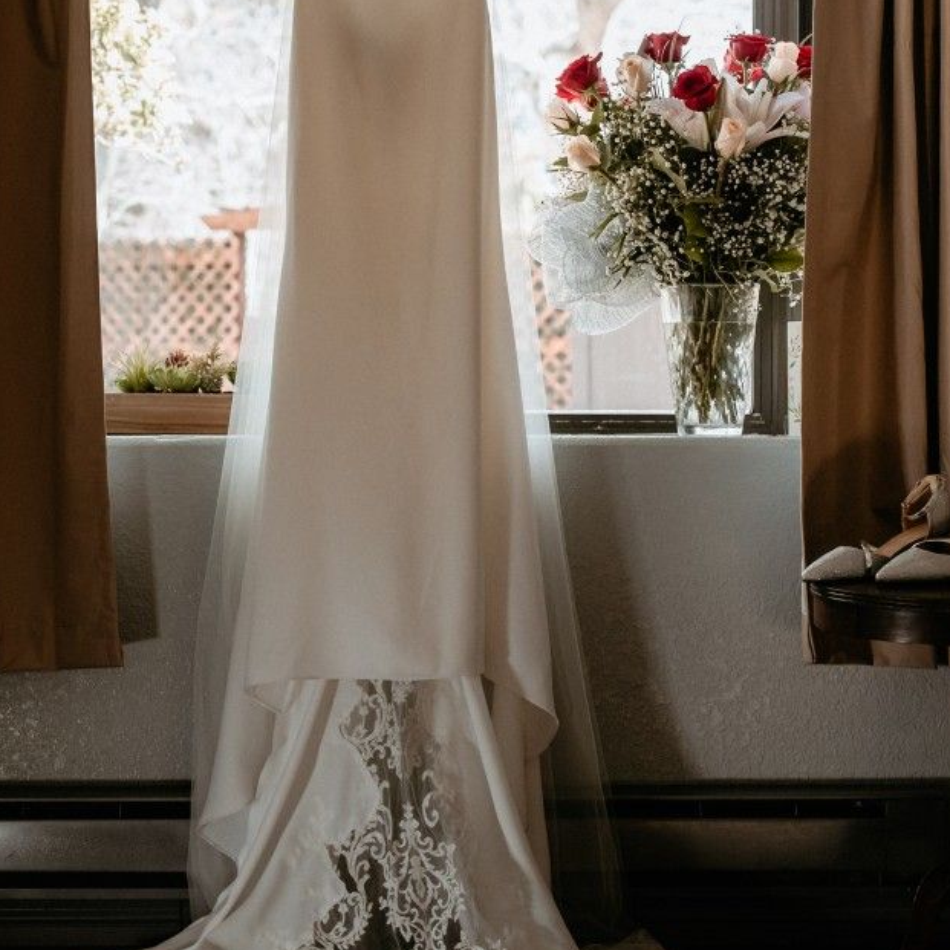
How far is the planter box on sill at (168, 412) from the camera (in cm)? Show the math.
Opposite edges: (104, 414), (229, 414)
Real size ≈ 23.8 cm
Size in the image = 229 − 104 = 125 px
Focal length ≈ 1410 px
Distance from the camera = focal length × real size / size in the image = 1410 × 23.8 / 125 = 268.5 cm
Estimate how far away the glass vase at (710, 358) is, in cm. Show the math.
Opposite edges: (710, 283), (710, 433)
Real size ≈ 27.5 cm
Size in the image = 433 − 283 = 150 px
Distance from the camera = focal length × real size / size in the image = 1410 × 27.5 / 150 = 258.5 cm
